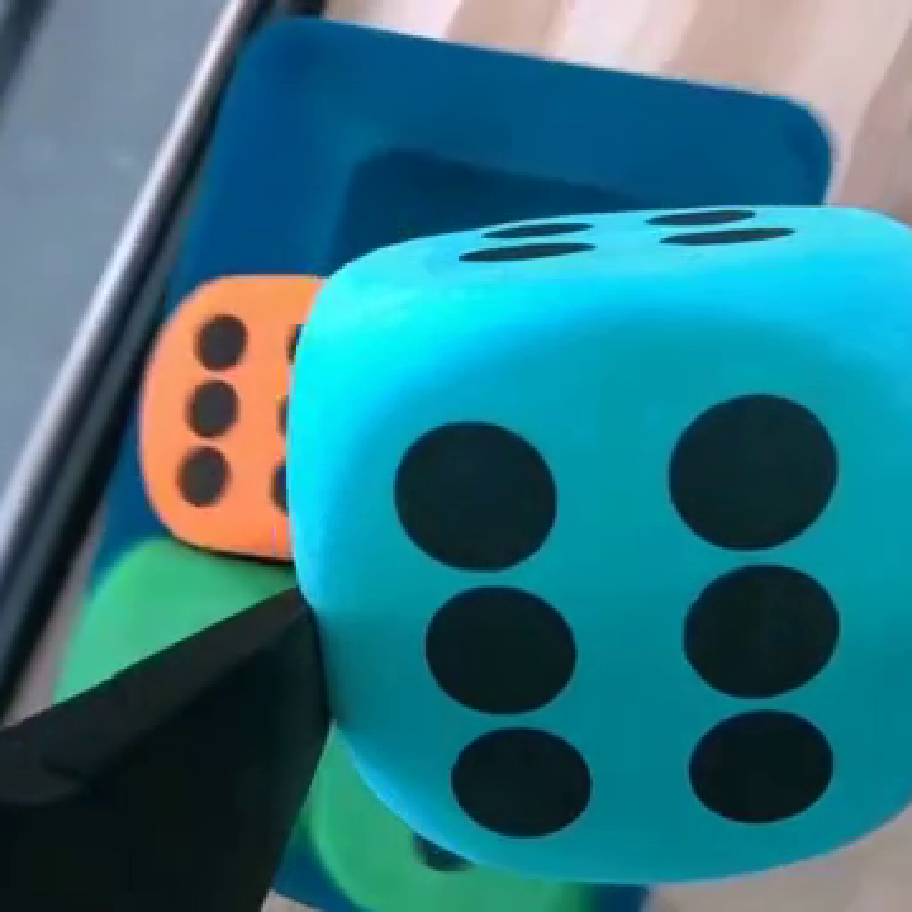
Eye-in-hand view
1. If you removed whichever of the orange die located at (x=214, y=447) or the teal die located at (x=642, y=429) is further left in the image, which would remain?
the teal die
2. Exchanging the orange die located at (x=214, y=447) with the teal die located at (x=642, y=429), does the teal die located at (x=642, y=429) travel toward the image's right or left side?
left
